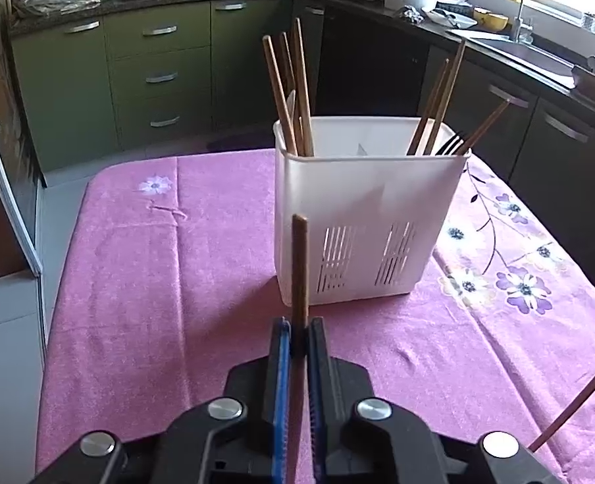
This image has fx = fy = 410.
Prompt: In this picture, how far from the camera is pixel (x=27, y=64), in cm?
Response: 126

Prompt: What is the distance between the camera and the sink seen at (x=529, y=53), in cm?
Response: 115

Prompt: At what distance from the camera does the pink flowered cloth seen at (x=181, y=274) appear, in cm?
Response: 39

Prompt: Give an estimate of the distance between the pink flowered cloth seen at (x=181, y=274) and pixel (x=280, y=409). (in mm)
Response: 328

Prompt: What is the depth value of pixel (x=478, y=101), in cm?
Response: 100

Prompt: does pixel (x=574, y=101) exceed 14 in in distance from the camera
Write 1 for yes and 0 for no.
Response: 1

